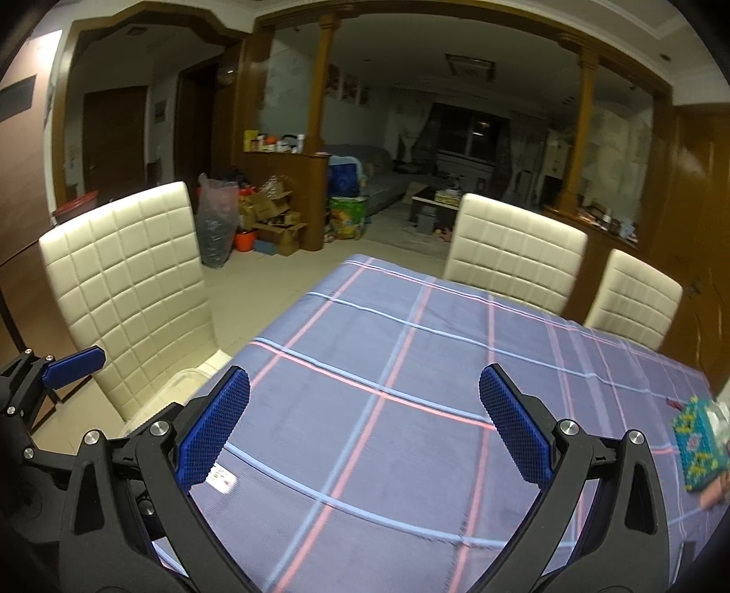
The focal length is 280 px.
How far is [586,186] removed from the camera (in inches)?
71.05

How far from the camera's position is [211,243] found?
78.89 inches

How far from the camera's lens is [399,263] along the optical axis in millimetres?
2514

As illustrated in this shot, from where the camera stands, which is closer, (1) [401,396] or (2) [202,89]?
(1) [401,396]

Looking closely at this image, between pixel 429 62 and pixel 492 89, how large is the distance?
1.348 metres

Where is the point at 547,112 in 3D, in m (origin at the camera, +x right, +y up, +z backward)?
(3.330, 3.280, -3.503)

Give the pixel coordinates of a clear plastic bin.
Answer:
(182, 383)

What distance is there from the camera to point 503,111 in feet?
13.865

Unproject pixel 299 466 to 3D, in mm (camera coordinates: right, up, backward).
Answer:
(-69, -186, -254)

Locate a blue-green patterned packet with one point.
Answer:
(698, 442)

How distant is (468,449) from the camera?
29.0 cm

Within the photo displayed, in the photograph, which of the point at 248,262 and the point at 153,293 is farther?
the point at 248,262

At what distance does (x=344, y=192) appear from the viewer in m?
2.715

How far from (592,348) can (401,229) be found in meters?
3.003

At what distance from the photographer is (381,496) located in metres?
0.234

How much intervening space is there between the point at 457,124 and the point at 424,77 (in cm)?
128.0

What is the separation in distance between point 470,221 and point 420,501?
0.668 metres

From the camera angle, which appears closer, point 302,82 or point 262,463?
point 262,463

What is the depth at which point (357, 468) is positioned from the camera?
0.262m
